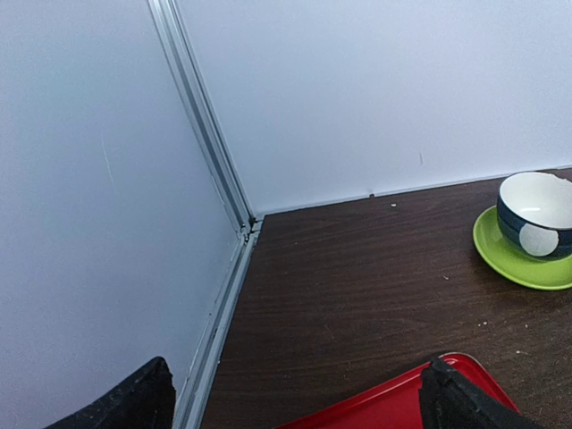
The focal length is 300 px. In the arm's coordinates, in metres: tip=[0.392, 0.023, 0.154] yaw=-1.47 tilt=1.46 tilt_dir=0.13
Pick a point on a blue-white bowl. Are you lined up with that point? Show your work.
Blue-white bowl: at (534, 200)
Going straight down, the gripper lands: below the image
Error right in the image ≈ 0.263 m
Error up in the image ≈ 0.200 m
Image right, in the arm's axes = (cos(yaw), sin(yaw)) = (cos(-1.47), sin(-1.47)) = (0.101, -0.995)
Image up, in the arm's axes = (-sin(yaw), cos(yaw)) = (0.995, 0.101)
Move = error right · image right + error up · image up = 0.263 · (0.101, -0.995) + 0.200 · (0.995, 0.101) = (0.226, -0.241) m
Target = tip + move = (0.392, 0.023) + (0.226, -0.241) = (0.618, -0.218) m
Distance to move = √(0.226² + (-0.241)²) = 0.330 m
Lined up (within 0.02 m)? 0.330 ≥ 0.02, so no
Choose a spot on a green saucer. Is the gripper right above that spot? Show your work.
Green saucer: at (527, 272)
Going straight down, the gripper lands: below the image
Error right in the image ≈ 0.208 m
Error up in the image ≈ 0.130 m
Image right, in the arm's axes = (cos(yaw), sin(yaw)) = (cos(-1.47), sin(-1.47)) = (0.101, -0.995)
Image up, in the arm's axes = (-sin(yaw), cos(yaw)) = (0.995, 0.101)
Move = error right · image right + error up · image up = 0.208 · (0.101, -0.995) + 0.130 · (0.995, 0.101) = (0.150, -0.194) m
Target = tip + move = (0.392, 0.023) + (0.150, -0.194) = (0.542, -0.171) m
Distance to move = √(0.150² + (-0.194)²) = 0.245 m
Lined up (within 0.02 m)? 0.245 ≥ 0.02, so no
